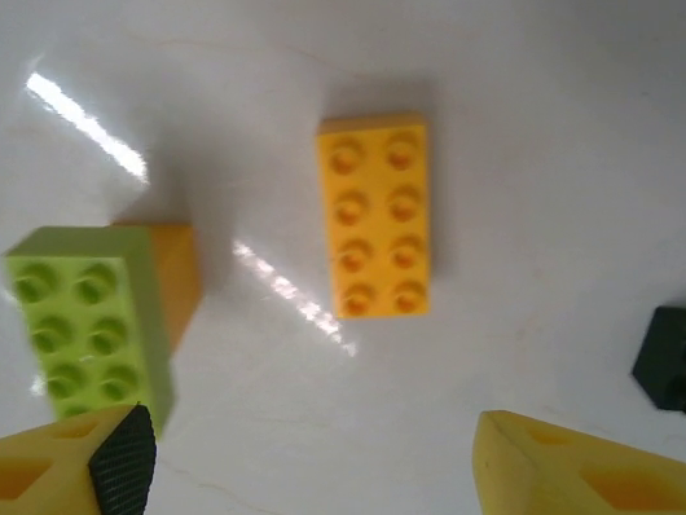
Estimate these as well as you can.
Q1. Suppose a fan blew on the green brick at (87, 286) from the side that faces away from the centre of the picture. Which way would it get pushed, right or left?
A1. right

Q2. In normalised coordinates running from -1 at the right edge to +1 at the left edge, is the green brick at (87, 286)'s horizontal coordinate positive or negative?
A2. positive

